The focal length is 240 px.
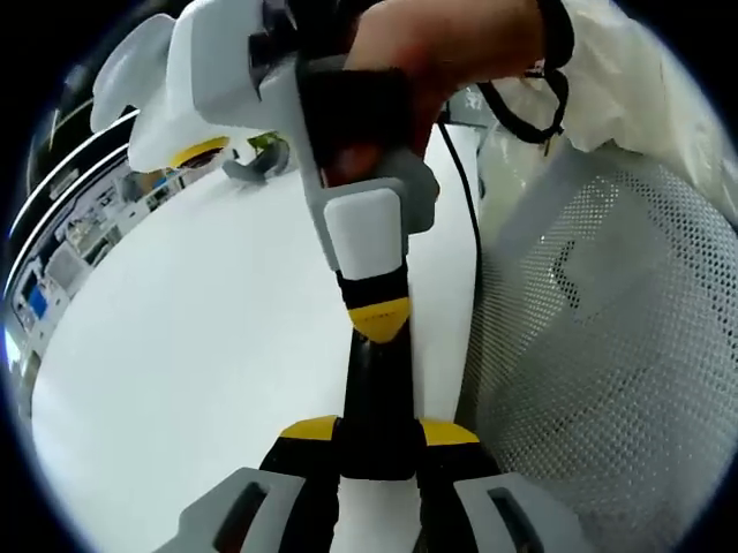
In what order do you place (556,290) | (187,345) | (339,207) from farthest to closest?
1. (187,345)
2. (556,290)
3. (339,207)

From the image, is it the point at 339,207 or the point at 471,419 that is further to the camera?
the point at 471,419

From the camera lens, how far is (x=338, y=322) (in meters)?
0.18

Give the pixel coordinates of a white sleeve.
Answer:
(623, 69)

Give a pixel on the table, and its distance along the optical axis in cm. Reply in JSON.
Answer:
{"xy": [208, 346], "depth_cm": 17.1}

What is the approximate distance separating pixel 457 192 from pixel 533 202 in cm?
18.1

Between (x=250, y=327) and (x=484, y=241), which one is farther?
(x=484, y=241)

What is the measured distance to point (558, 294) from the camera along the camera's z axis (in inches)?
5.08

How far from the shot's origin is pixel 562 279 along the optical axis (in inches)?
5.08

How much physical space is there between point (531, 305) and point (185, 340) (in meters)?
0.30

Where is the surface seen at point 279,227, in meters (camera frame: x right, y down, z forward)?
(-0.137, -0.091, 0.299)

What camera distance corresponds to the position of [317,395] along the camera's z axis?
0.14 meters

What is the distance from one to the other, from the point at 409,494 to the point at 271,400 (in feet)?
0.34

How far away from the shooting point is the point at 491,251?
21.0 centimetres

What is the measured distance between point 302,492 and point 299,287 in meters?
0.18

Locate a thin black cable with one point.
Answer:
[471, 207]

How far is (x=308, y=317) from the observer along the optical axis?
0.616 feet

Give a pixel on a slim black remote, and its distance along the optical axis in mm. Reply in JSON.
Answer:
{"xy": [381, 386], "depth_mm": 116}

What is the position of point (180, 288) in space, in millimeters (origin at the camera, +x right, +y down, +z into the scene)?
(-255, -8, 231)

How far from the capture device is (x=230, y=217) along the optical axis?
1.168ft

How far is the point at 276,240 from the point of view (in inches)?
10.87
